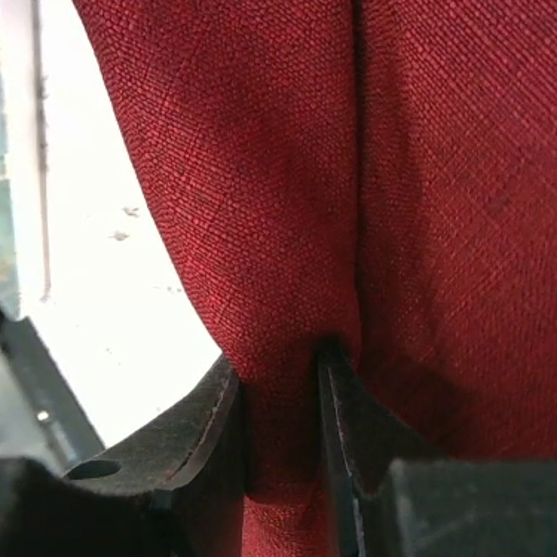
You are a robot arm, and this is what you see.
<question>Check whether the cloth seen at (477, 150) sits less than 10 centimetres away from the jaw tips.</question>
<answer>yep</answer>
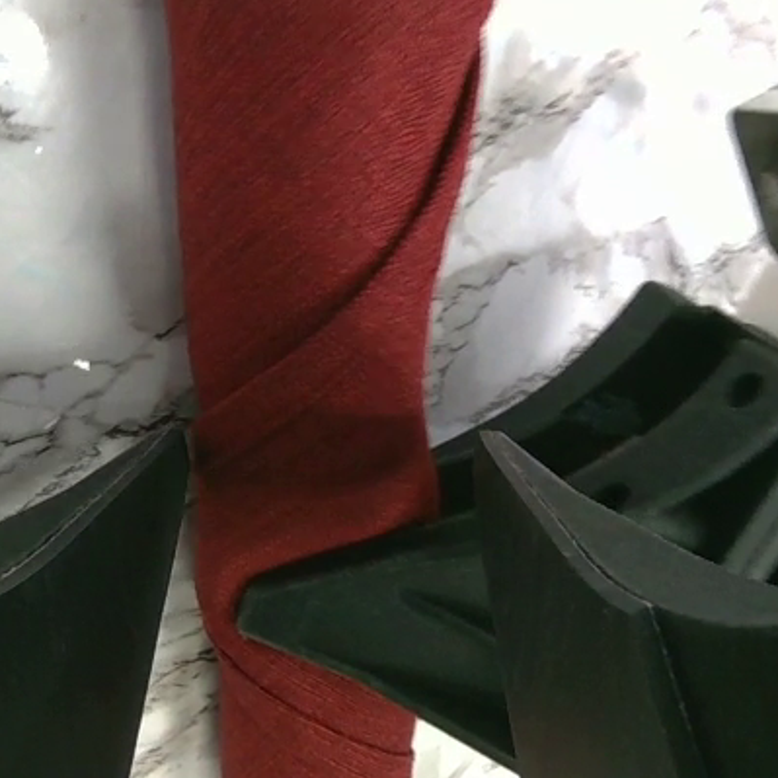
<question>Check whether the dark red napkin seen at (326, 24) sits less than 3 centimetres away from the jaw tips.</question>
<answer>nope</answer>
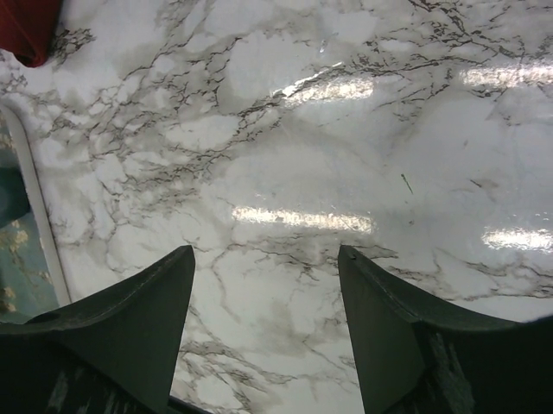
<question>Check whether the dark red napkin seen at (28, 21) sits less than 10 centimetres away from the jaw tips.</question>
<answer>nope</answer>
